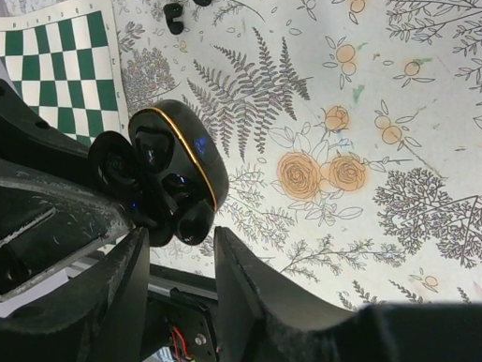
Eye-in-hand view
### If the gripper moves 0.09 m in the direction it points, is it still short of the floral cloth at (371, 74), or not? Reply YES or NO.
YES

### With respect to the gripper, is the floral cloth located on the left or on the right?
Right!

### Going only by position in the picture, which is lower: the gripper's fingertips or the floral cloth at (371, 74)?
The gripper's fingertips

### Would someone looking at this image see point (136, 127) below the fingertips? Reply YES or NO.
NO

